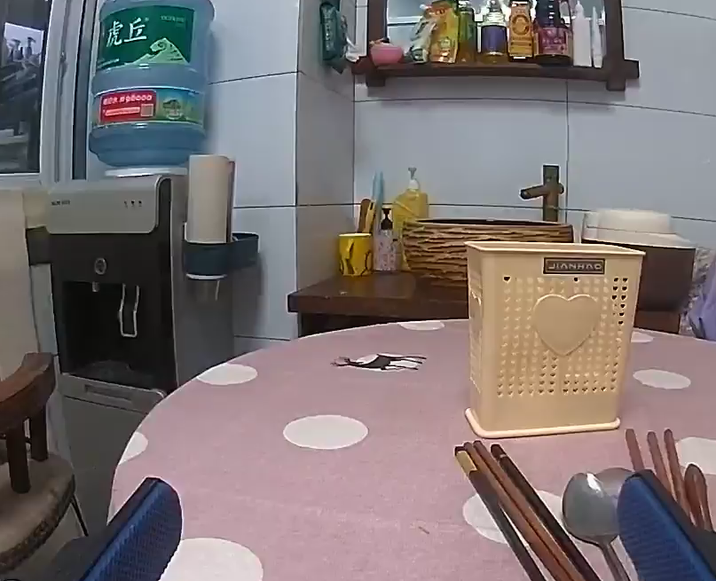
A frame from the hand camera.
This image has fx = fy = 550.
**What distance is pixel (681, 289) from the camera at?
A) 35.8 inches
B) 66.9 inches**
A

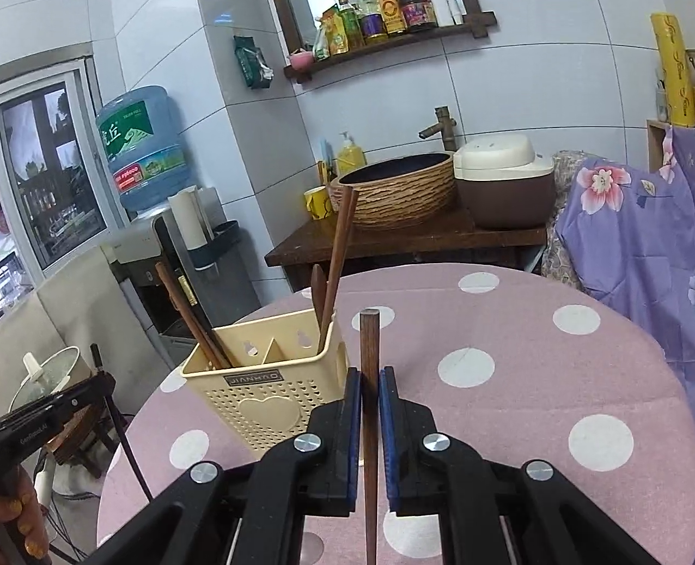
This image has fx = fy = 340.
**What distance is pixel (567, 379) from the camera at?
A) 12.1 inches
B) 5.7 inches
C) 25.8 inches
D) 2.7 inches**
A

